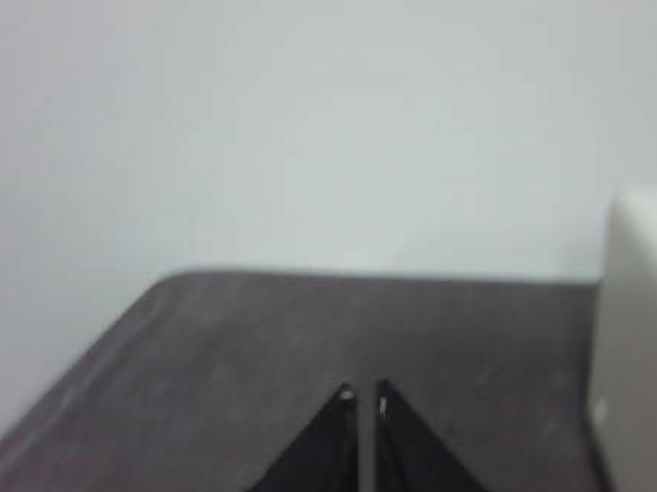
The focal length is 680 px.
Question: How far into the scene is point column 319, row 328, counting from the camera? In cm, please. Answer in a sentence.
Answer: Point column 319, row 328 has a depth from the camera of 68.6 centimetres.

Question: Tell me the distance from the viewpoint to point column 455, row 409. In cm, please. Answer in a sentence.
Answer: Point column 455, row 409 appears at a camera distance of 55.2 centimetres.

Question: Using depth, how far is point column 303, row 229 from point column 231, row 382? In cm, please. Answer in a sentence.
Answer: The Euclidean distance from point column 303, row 229 to point column 231, row 382 measures 22.2 centimetres.

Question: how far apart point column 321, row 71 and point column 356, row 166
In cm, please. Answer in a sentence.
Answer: The vector from point column 321, row 71 to point column 356, row 166 has a length of 10.7 centimetres.

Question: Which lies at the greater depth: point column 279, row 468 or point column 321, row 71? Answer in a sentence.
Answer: For point column 279, row 468 versus point column 321, row 71, the deeper object is point column 321, row 71.

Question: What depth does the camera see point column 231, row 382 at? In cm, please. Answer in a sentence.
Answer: Along the camera's viewing axis, point column 231, row 382 is 60.9 centimetres out.

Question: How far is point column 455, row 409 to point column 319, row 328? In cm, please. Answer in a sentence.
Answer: Measured point to point, point column 455, row 409 and point column 319, row 328 are 18.3 centimetres apart.

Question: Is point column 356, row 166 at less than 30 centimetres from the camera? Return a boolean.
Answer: false

